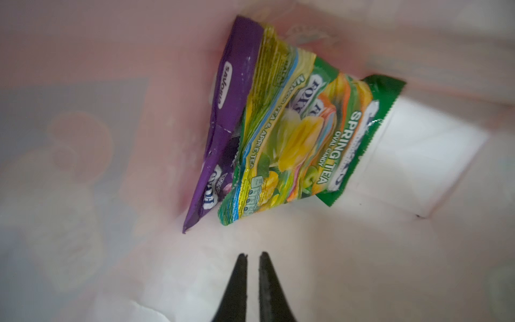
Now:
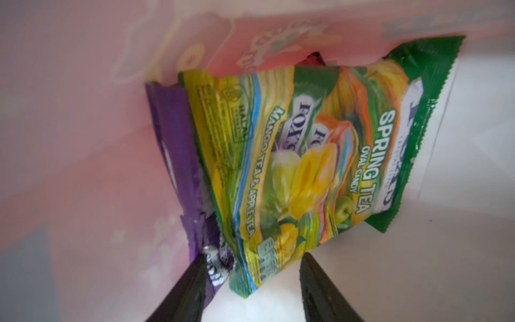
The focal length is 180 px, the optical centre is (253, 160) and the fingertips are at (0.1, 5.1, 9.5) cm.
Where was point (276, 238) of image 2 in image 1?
[264, 178]
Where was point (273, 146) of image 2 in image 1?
[287, 104]
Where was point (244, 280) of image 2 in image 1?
[230, 208]
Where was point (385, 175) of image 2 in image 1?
[342, 159]
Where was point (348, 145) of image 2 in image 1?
[329, 125]
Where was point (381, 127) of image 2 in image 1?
[351, 121]
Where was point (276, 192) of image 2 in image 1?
[277, 141]
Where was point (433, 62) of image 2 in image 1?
[387, 93]
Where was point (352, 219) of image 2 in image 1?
[313, 188]
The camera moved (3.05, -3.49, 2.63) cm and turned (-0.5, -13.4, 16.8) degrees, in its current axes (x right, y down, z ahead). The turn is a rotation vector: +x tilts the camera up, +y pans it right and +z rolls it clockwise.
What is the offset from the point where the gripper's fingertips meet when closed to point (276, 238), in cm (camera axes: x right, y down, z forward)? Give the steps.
In image 1: (264, 178)
Lens distortion: small
Without the rotation = (264, 178) rotated by (0.5, 13.4, -16.8) degrees = (312, 167)
Shift in y = 167 - 238 = -71 px
Pixels from centre = 167 - 160 = 7 px
Depth = (focal length * move down - pixels from centre * move ahead) / shift = (180 * (-3.49) - 7 * 2.63) / (-71) = (-628.2 - 18.41) / (-71) = -646.61 / (-71) = 9.1 cm
Right of the camera ≈ 1.1 cm
Down from the camera ≈ 3.7 cm
From the fingertips = (right, down, depth) - fingertips = (1.1, 3.7, 9.1) - (0.1, 5.1, 9.5) = (1.0, -1.4, -0.4) cm
Between the fingers? maybe
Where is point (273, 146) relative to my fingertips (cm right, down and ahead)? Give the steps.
In image 1: (287, 104)
Lens distortion: small
Without the rotation = (287, 104) rotated by (0.5, 13.4, -16.8) degrees = (313, 84)
Shift in y = 84 - 146 = -62 px
Pixels from centre = 84 - 160 = -76 px
Depth = (focal length * move down - pixels from centre * move ahead) / shift = (180 * (-3.49) - (-76) * 2.63) / (-62) = (-628.2 - (-199.88)) / (-62) = -428.32 / (-62) = 6.9 cm
Right of the camera = (x - centre x) * depth / focal length = (273 - 253) * 6.9 / 180 = 0.8 cm
Down from the camera = (y - centre y) * depth / focal length = (146 - 160) * 6.9 / 180 = -0.5 cm
From the fingertips = (right, down, depth) - fingertips = (0.8, -0.5, 6.9) - (0.1, 5.1, 9.5) = (0.7, -5.6, -2.6) cm
Between the fingers? no
